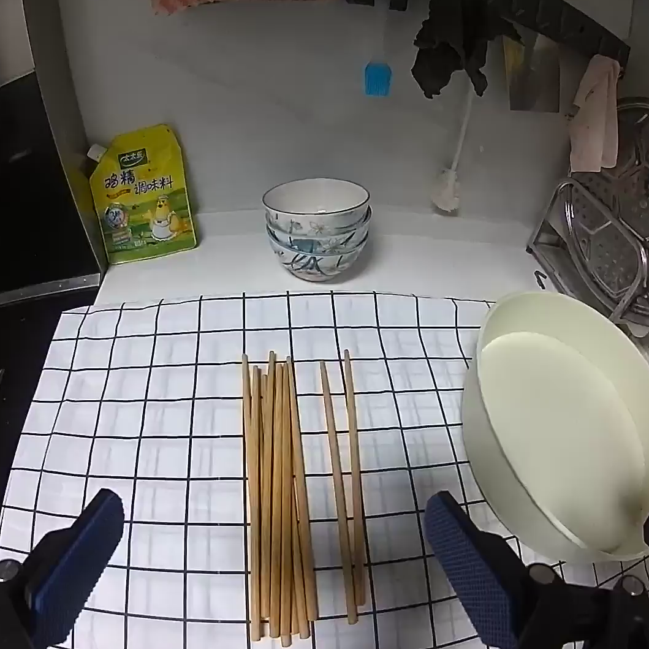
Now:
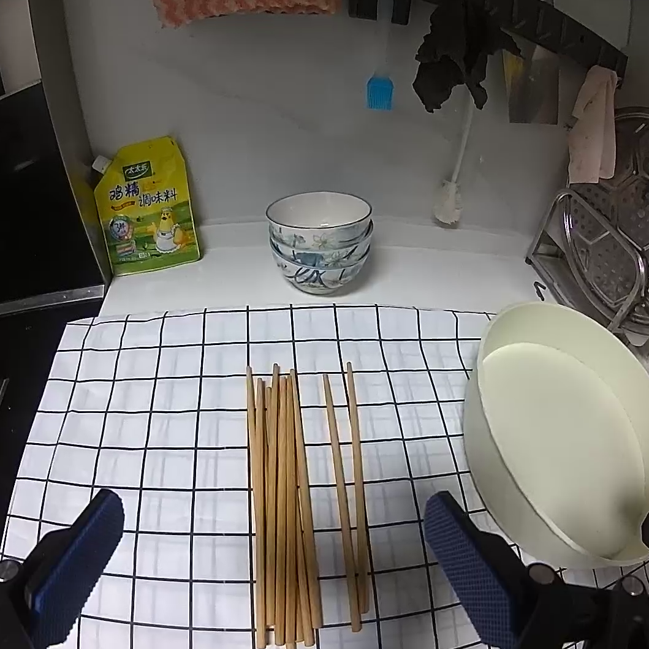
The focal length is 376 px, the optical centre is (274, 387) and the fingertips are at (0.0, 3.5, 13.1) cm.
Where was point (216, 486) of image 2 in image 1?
[211, 475]
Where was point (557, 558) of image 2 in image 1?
[556, 551]
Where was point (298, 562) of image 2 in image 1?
[294, 553]
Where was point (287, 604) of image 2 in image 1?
[282, 596]
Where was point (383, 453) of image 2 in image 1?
[381, 442]
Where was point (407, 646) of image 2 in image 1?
[404, 639]
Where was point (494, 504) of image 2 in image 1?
[493, 495]
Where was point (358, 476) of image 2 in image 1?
[355, 465]
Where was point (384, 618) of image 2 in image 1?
[381, 610]
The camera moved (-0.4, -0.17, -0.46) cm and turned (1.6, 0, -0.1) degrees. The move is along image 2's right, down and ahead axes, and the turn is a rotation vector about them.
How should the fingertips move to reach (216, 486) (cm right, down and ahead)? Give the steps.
Match in image 1: (211, 475)
Lens distortion: small
With the camera's turn undone = (211, 475) rotated by (-1.6, 0, 0.1) degrees = (210, 486)
Shift in x = 210 − 216 = -6 px, too small to triangulate
Depth by eye ≈ 30.3 cm
Right of the camera ≈ -4.8 cm
Down from the camera ≈ 8.2 cm
From the fingertips = (right, down, depth) − fingertips = (-4.8, 8.2, 30.3) − (0.0, 3.5, 13.1) = (-4.8, 4.7, 17.2) cm
If I closed now, would that point be between the fingertips? no
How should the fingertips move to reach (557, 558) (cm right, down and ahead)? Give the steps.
Match in image 1: (556, 551)
Lens distortion: too large to triangulate
Depth by eye ≈ 21.1 cm
Right of the camera ≈ 22.4 cm
Down from the camera ≈ 13.5 cm
From the fingertips = (right, down, depth) − fingertips = (22.4, 13.5, 21.1) − (0.0, 3.5, 13.1) = (22.4, 10.0, 8.0) cm
If I closed now, would that point be between the fingertips? no
